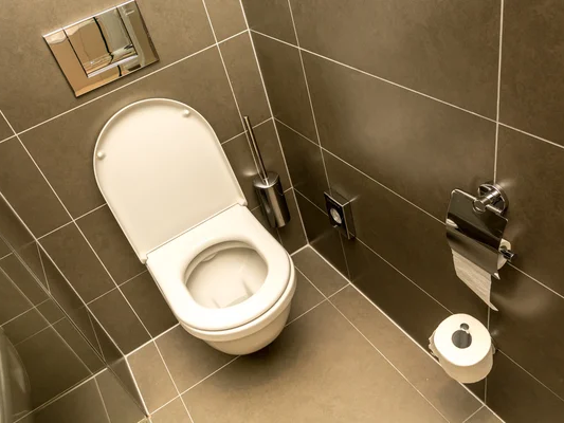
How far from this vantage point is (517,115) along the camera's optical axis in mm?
825

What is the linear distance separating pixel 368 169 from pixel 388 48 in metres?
0.40

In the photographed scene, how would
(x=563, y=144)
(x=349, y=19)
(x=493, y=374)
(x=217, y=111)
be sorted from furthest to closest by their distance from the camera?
1. (x=217, y=111)
2. (x=493, y=374)
3. (x=349, y=19)
4. (x=563, y=144)

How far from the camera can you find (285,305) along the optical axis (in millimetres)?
1433

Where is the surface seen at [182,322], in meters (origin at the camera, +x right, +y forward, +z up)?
(-0.28, 1.42, -0.31)

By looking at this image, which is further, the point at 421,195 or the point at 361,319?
the point at 361,319

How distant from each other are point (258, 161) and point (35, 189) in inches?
26.9

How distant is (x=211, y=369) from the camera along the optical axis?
1.76 metres

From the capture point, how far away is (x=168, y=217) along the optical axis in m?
1.63

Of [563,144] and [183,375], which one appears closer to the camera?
[563,144]

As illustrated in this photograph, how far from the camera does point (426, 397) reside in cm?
152

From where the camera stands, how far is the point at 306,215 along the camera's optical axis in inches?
77.9

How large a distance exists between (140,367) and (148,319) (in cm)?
17

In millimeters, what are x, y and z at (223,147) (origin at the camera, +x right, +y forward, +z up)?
(-194, 1696, 213)

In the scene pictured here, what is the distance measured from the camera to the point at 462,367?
114 cm

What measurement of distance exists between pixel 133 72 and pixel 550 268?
114cm

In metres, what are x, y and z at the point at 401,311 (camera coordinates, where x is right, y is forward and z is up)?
(0.38, 1.66, -0.32)

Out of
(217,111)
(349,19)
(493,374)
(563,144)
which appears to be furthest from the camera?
(217,111)

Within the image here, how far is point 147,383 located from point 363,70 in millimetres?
1293

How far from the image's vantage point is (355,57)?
1.14m

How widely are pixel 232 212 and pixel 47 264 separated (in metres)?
0.59

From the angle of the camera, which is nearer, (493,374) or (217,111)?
(493,374)

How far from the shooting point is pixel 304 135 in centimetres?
160
